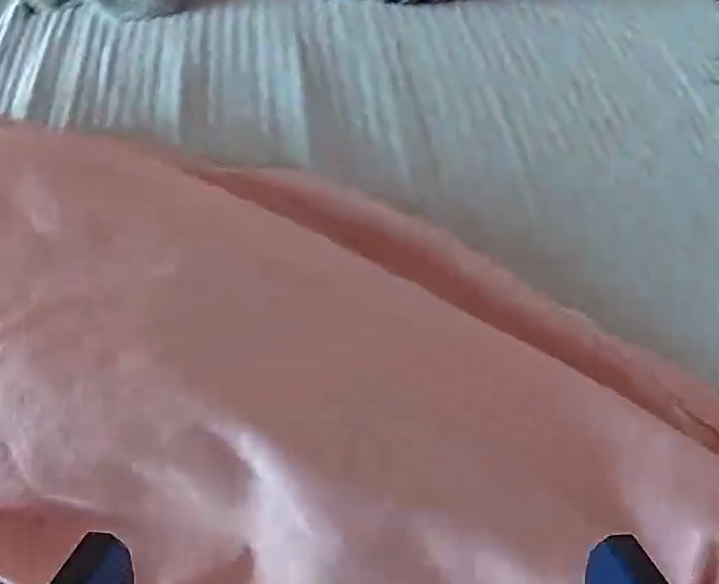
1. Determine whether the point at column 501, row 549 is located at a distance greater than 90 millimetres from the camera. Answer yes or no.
Yes
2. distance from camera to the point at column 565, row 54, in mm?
~346 millimetres
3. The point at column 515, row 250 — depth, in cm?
~27 centimetres
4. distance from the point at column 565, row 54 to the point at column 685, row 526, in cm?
~26 centimetres
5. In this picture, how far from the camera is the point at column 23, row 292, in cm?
~19 centimetres
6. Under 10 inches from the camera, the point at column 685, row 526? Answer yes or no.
Yes
